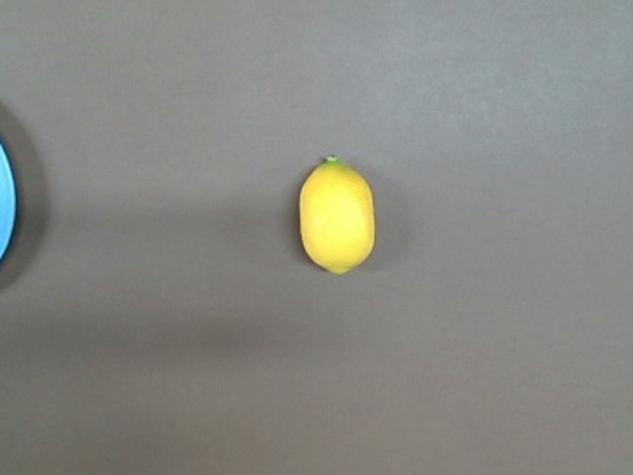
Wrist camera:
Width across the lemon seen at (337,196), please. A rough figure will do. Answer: 6 cm
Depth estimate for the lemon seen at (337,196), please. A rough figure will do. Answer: 50 cm
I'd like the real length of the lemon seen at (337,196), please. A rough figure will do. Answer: 9 cm
